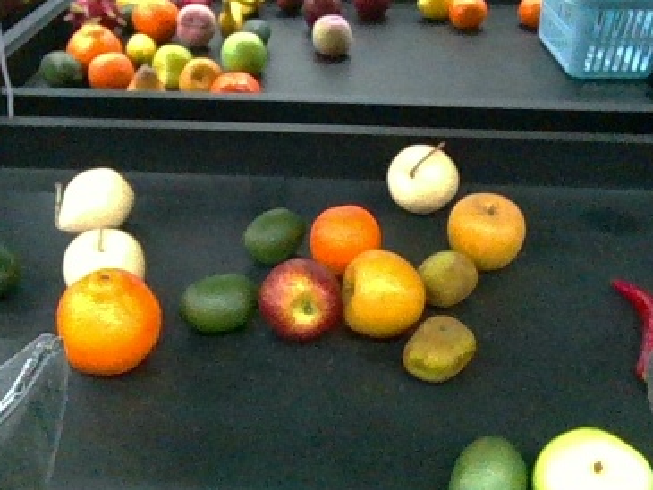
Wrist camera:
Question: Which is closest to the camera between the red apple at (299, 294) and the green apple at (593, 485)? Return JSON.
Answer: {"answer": "green apple"}

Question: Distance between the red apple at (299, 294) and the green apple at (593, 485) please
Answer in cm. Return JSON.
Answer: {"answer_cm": 30.4}

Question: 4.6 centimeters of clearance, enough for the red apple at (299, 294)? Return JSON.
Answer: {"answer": false}

